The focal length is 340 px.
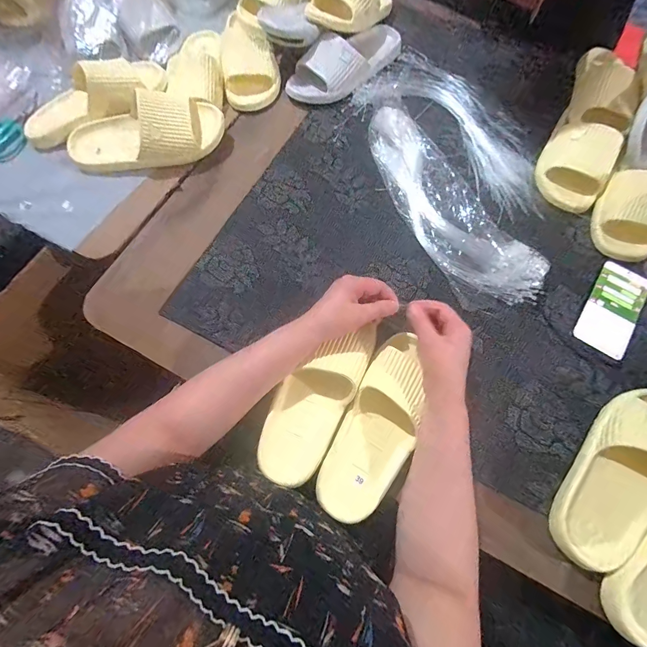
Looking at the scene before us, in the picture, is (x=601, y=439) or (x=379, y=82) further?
(x=379, y=82)

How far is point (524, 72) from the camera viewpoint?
72.4cm

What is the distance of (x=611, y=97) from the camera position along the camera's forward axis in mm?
566

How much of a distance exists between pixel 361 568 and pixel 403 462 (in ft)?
0.528

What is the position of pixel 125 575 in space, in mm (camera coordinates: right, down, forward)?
(-117, 149, 198)

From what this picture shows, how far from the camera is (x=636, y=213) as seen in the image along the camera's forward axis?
1.739 ft

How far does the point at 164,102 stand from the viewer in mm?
551

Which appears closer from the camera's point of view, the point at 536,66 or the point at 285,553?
the point at 285,553

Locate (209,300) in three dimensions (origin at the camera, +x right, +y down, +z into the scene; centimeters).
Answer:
(-17.1, -3.4, 50.5)

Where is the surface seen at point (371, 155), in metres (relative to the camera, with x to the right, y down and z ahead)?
(0.085, -0.299, 0.599)

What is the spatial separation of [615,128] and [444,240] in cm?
33.7

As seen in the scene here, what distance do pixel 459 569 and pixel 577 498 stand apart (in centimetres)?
18.4

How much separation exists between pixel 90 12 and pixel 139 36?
0.264ft

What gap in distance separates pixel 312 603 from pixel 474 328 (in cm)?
40.2

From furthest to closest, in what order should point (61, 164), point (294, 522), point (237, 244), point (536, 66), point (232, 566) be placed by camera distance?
1. point (536, 66)
2. point (61, 164)
3. point (237, 244)
4. point (294, 522)
5. point (232, 566)

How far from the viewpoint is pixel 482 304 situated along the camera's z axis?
1.663ft

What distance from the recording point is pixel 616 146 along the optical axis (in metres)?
0.546

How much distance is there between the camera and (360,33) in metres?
0.648

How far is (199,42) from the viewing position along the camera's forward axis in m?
0.679

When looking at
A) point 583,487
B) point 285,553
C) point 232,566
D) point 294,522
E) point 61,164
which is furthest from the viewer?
point 61,164

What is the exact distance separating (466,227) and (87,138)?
0.650m

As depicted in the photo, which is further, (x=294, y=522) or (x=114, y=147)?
(x=114, y=147)

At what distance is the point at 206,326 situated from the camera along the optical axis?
489 mm
